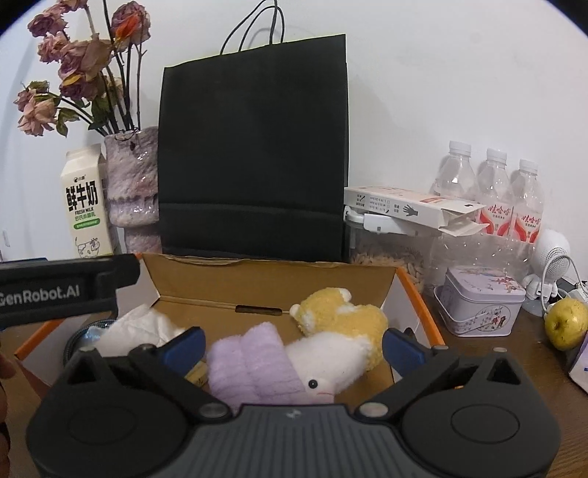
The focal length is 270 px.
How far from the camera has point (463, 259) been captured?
32.6 cm

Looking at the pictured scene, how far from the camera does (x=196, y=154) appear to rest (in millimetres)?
306

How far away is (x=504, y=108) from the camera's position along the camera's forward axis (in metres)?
0.266

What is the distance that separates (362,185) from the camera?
0.378m

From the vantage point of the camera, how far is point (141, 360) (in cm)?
7.4

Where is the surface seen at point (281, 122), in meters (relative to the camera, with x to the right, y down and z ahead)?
(-0.014, -0.154, 0.265)

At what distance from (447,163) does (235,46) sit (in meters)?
0.374

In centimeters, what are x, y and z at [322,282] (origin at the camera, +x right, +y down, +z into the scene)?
(3.1, 1.8, 30.7)

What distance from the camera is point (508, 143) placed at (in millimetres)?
286

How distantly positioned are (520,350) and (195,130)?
0.489 meters

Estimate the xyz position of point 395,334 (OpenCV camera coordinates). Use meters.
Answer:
(0.046, 0.031, 0.117)

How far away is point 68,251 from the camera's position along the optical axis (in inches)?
24.81

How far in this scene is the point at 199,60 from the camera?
0.260m

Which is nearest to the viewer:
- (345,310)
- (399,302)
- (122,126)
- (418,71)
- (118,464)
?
(118,464)

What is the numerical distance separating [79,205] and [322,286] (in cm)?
39.4

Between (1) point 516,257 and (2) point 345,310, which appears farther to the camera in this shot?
(1) point 516,257

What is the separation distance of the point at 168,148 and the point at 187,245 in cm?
13.7

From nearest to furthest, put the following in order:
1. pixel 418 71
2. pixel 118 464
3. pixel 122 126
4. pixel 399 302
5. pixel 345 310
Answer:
pixel 118 464 < pixel 345 310 < pixel 399 302 < pixel 418 71 < pixel 122 126

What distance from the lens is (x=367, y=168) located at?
14.50 inches

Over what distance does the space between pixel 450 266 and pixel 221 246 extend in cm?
30.3

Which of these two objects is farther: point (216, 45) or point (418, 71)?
point (216, 45)

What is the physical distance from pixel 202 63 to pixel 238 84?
6.8 cm

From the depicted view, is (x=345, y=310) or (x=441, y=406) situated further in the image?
(x=345, y=310)
